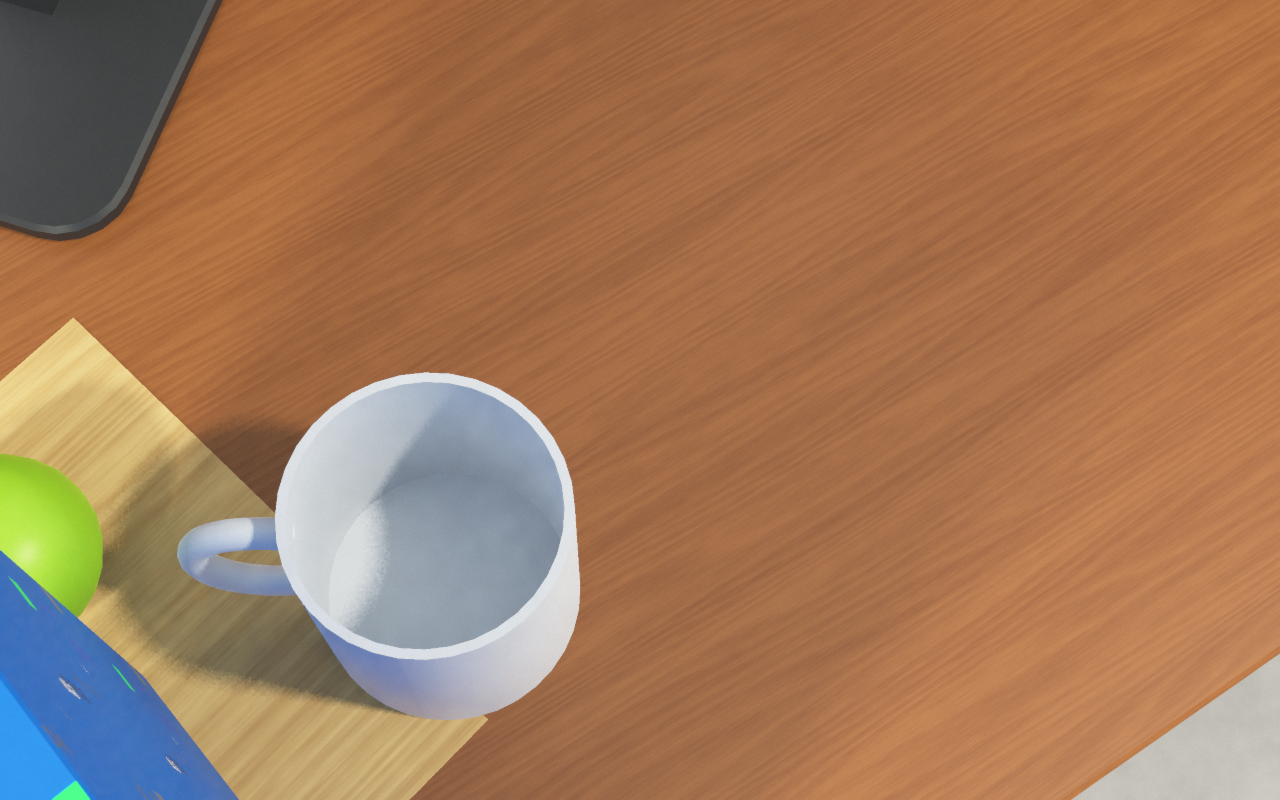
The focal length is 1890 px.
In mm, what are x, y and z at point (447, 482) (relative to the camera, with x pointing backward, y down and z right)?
(-651, 28, -66)

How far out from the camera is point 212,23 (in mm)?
717

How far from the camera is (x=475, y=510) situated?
0.65m

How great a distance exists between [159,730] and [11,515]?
0.342ft

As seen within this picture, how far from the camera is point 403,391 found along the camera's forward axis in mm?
573

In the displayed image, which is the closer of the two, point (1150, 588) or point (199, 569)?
point (199, 569)

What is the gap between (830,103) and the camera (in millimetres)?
708

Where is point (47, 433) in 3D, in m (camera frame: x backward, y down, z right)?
(-0.659, 0.012, -0.207)

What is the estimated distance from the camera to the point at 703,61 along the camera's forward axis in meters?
0.71

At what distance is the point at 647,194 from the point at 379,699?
0.21m

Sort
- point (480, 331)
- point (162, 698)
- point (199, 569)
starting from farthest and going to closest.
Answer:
point (480, 331) → point (162, 698) → point (199, 569)

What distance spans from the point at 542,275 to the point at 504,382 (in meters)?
0.04

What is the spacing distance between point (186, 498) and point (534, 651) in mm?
146

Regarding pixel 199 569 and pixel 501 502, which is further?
pixel 501 502

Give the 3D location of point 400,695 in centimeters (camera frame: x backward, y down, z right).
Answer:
(-59.6, 9.3, -7.6)

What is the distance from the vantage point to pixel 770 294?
2.235ft

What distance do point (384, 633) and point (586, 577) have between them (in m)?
0.07

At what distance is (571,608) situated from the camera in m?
0.61

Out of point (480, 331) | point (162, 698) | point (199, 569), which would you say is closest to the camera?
point (199, 569)

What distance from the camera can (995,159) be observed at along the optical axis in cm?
70.1

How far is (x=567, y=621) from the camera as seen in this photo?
2.004 ft

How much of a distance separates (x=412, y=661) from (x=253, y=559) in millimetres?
124

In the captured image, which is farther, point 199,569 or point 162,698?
point 162,698
